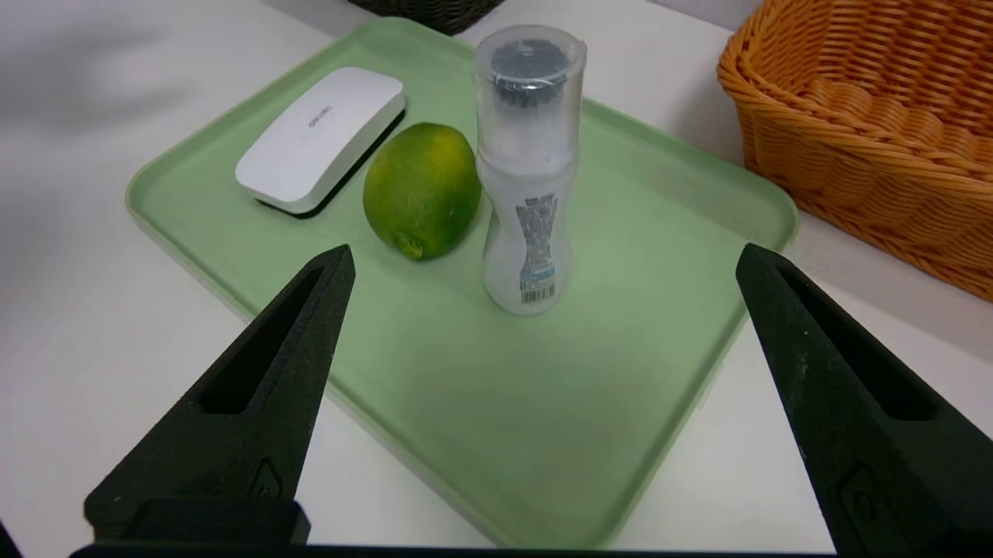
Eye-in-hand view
If a depth image from this camera shows near things brighter, would the slim white bottle at <529, 56> appear darker than the green fruit at <422, 192>? -> no
If pixels are streamed from the bottom row upward, does the green fruit at <422, 192> arrive before the slim white bottle at <529, 56>? -> yes
